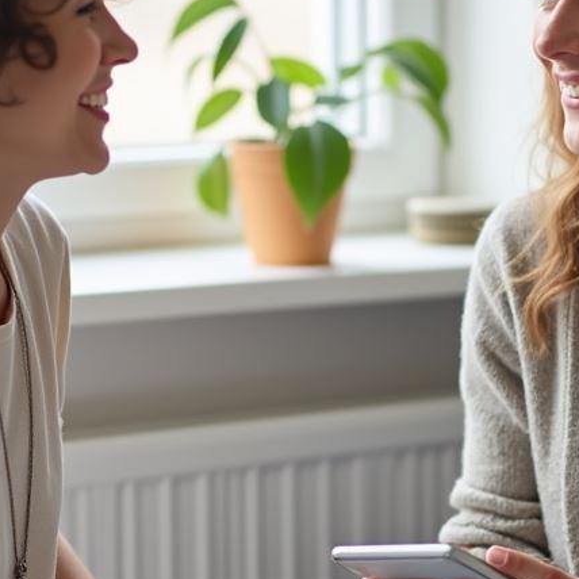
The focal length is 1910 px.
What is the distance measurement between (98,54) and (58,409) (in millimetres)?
311

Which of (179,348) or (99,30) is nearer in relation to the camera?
(99,30)

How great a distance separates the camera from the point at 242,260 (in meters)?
2.56

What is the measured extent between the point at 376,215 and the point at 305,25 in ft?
0.98

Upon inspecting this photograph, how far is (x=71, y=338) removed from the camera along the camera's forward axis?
2408 millimetres

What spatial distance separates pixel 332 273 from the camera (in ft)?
8.02

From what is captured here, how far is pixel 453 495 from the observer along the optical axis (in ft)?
6.50

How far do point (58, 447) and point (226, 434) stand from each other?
2.71 feet

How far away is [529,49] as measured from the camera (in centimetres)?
261

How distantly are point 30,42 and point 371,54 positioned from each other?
1203 mm

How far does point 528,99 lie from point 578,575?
95 centimetres

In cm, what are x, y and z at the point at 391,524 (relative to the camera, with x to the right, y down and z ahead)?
(14, 31, 253)

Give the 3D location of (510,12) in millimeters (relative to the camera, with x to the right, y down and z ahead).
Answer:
(310, -388, 2650)

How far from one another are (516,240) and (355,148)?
0.75m

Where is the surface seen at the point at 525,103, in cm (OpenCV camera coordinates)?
(33, -26, 264)

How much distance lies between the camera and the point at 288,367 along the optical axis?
2.57 m

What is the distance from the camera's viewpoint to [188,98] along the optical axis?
269cm

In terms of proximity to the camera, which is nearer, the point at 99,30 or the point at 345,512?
the point at 99,30

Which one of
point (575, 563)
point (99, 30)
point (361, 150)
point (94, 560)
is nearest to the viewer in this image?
point (99, 30)

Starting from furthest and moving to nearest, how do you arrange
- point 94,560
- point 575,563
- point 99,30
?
1. point 94,560
2. point 575,563
3. point 99,30

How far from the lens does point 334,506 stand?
8.18ft

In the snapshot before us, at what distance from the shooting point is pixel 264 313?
254 cm

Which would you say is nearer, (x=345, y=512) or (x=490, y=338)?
(x=490, y=338)
